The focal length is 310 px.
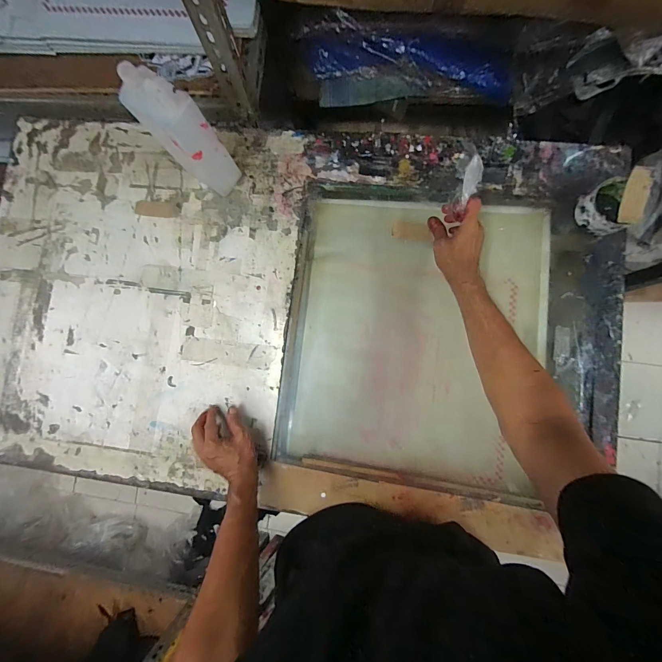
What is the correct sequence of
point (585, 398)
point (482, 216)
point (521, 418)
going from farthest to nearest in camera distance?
point (482, 216)
point (585, 398)
point (521, 418)

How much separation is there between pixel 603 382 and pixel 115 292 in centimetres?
89.5

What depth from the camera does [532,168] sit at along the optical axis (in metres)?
0.556

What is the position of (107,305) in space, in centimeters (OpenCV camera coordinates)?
(-44.0, -5.0, 61.6)

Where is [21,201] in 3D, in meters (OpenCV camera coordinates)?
(-0.632, -0.264, 0.639)

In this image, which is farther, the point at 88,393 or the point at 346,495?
the point at 88,393

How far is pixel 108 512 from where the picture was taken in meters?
1.394

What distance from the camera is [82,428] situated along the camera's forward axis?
60.0 centimetres

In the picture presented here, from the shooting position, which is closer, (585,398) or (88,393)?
(585,398)

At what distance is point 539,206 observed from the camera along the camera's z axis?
55.0 cm

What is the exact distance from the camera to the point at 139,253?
62.4 cm

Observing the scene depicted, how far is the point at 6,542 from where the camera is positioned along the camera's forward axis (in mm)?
1186

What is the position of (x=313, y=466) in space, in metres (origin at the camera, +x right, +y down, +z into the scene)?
(-0.031, 0.244, 0.561)

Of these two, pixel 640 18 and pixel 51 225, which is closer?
pixel 640 18

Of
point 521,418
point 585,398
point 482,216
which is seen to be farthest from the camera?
point 482,216

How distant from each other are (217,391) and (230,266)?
9.37 inches

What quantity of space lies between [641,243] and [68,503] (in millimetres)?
2320

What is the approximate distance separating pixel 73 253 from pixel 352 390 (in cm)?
62.7

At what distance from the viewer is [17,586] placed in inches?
36.83

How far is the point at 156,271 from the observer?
61.5 centimetres

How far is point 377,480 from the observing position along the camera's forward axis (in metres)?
0.545

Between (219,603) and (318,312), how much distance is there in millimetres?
447

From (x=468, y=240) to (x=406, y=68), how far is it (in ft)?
1.726
